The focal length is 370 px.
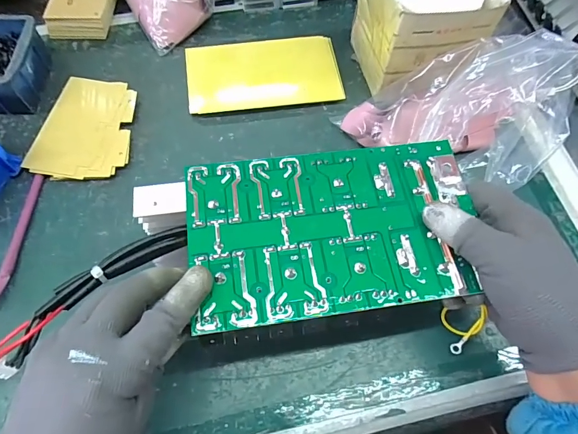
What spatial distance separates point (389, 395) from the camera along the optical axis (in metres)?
0.296

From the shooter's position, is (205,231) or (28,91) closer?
(205,231)

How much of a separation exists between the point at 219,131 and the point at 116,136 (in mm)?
107

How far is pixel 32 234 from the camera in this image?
13.68 inches

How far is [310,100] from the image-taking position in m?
0.428

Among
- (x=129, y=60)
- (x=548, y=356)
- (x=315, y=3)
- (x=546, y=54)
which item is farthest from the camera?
(x=315, y=3)

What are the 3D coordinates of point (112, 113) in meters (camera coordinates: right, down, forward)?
(-0.188, -0.110, 0.398)

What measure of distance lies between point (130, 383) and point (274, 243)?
4.62 inches

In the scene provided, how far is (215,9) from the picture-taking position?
0.470m

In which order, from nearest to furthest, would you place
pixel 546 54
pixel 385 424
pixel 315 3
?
pixel 385 424, pixel 546 54, pixel 315 3

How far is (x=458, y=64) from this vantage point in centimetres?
35.2

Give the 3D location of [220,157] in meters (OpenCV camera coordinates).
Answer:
(-0.072, -0.062, 0.392)

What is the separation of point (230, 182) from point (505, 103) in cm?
23.2

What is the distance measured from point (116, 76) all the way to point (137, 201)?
23.5cm

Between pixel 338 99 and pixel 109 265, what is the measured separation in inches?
11.74

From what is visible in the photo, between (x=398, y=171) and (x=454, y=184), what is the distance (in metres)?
0.044

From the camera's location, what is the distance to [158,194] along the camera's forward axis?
28.3 cm

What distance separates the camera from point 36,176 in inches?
14.50

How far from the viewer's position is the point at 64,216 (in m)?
0.357

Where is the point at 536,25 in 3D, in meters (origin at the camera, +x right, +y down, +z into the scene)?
(0.320, -0.249, 0.484)

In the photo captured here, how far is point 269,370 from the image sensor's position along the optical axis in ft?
0.995

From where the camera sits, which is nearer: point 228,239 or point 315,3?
point 228,239

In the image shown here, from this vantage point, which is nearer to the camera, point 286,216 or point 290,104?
point 286,216
